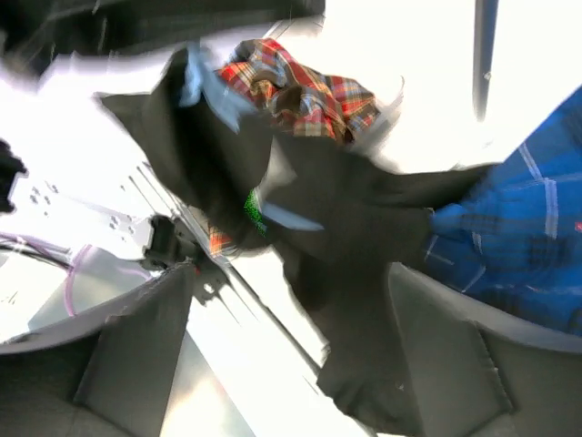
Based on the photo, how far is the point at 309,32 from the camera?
692 millimetres

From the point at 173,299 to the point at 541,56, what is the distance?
65.7cm

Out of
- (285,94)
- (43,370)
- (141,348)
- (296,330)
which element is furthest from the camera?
(296,330)

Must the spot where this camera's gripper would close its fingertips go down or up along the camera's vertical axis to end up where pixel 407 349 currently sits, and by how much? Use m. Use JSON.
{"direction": "down", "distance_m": 0.026}

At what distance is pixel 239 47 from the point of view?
0.563 m

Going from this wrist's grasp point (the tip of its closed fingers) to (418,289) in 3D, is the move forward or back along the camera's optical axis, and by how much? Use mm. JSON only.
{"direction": "back", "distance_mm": 34}

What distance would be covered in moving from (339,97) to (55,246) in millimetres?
719

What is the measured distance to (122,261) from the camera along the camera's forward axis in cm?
76.5

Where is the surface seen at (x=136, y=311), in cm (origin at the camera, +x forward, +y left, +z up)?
(9.5, 4.2, -2.4)

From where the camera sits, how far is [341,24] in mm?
735

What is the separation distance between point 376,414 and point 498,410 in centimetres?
45.2

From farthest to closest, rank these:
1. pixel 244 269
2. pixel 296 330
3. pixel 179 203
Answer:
pixel 179 203
pixel 244 269
pixel 296 330

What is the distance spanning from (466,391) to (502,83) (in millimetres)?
609

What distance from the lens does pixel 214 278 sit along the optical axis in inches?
25.51

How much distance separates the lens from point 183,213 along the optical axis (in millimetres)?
725

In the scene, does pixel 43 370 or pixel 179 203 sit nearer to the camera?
pixel 43 370

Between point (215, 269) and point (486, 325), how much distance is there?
60.5cm

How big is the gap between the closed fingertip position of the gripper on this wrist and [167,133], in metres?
0.200

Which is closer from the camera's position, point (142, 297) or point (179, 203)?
point (142, 297)

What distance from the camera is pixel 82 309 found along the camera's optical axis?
2.518 ft

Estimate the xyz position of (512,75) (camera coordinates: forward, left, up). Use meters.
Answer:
(0.552, -0.342, 0.231)

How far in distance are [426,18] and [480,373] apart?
73.9cm

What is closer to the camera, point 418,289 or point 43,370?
point 43,370

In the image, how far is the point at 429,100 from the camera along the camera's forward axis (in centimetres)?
59.6

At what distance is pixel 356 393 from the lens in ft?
1.554

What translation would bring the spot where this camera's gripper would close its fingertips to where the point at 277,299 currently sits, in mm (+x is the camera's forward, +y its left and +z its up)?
(438, 26, -108)

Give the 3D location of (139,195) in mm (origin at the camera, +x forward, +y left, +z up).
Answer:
(811, 354, 62)
